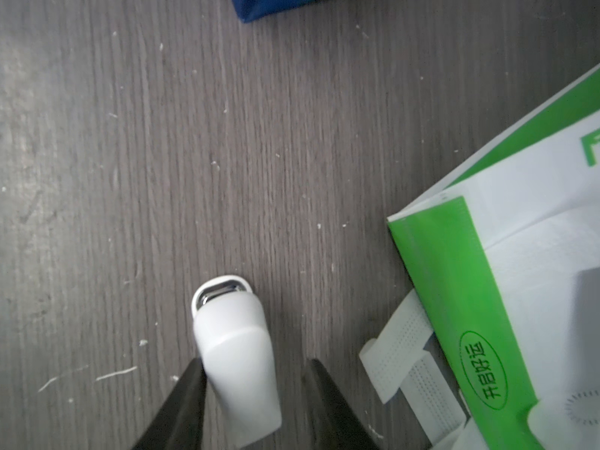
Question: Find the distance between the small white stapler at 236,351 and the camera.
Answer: Its depth is about 0.076 meters.

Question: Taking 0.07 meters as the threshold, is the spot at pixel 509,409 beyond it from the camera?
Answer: yes

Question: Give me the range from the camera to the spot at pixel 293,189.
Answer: 0.127 meters, roughly.

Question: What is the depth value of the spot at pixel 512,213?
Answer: The depth is 0.126 meters.

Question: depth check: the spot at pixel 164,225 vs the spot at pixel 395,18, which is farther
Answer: The spot at pixel 395,18 is the more distant one.

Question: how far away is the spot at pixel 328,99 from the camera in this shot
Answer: I'd estimate 0.133 meters.

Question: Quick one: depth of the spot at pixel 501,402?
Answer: Maybe 0.142 meters.

